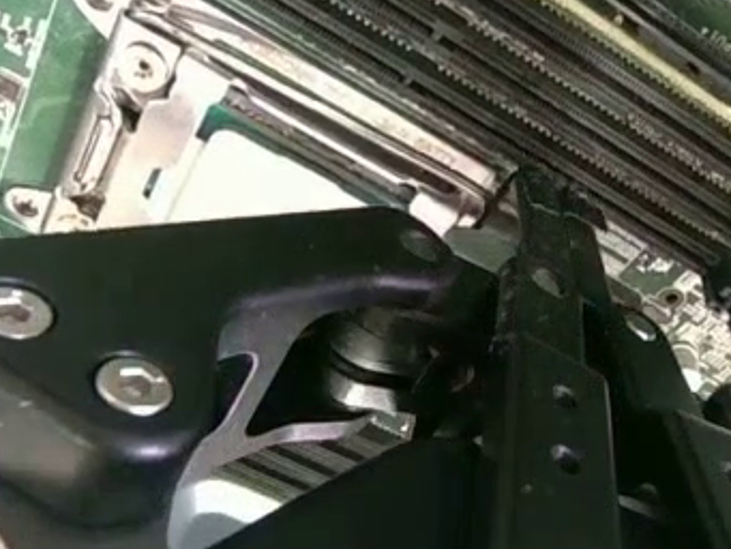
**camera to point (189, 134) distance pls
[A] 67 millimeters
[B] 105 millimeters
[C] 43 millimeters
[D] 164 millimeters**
D

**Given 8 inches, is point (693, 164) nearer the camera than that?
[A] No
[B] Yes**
B

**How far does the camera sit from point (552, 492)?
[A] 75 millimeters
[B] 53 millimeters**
A

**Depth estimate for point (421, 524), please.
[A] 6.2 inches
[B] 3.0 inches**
B

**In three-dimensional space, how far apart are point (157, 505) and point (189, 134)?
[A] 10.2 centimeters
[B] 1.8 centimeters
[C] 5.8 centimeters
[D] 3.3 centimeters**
A

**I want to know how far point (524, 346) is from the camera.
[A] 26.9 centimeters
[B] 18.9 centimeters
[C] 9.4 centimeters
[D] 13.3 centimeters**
C

